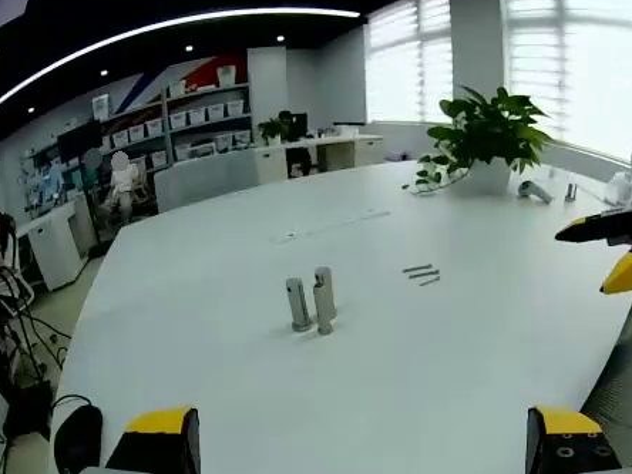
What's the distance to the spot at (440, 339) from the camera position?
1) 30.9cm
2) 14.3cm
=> 1)
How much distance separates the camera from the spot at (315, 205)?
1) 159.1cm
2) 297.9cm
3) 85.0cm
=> 3)
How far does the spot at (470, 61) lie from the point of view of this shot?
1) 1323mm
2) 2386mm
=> 2)
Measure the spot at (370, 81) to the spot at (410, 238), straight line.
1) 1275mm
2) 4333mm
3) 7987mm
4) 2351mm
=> 2)
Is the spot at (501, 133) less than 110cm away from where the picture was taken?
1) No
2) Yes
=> 2)
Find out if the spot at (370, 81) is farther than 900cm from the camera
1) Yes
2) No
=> 2)
